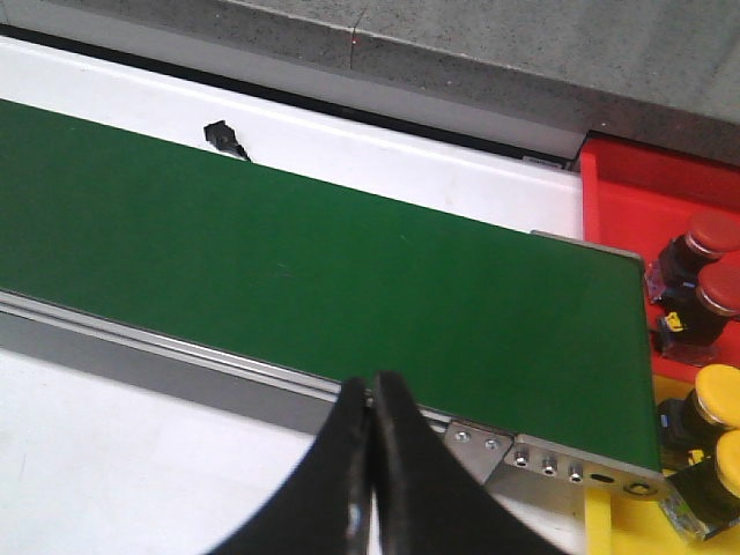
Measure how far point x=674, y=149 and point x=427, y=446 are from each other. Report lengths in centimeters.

50.6 centimeters.

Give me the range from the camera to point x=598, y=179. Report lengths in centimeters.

53.9 centimeters.

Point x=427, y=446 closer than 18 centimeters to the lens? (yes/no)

Yes.

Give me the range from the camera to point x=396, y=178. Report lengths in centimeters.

51.3 centimeters.

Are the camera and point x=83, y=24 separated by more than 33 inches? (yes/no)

No.

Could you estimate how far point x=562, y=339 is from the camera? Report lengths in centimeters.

33.3 centimeters.

